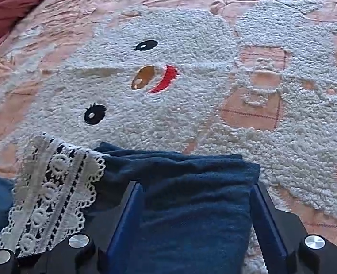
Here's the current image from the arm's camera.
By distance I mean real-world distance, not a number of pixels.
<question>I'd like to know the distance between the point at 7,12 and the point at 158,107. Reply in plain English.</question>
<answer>It comes to 72.4 centimetres.</answer>
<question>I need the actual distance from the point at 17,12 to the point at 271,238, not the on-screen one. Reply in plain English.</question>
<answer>Estimated: 89.6 centimetres.</answer>
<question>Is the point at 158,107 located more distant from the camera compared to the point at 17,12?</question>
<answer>no</answer>
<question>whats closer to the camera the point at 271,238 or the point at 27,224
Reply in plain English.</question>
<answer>Looks like the point at 271,238.</answer>
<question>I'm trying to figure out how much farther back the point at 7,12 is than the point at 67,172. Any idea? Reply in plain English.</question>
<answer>About 47.6 centimetres.</answer>
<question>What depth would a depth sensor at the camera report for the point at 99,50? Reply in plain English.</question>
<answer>35.5 centimetres.</answer>
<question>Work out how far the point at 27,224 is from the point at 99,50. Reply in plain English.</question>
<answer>approx 26.3 centimetres</answer>
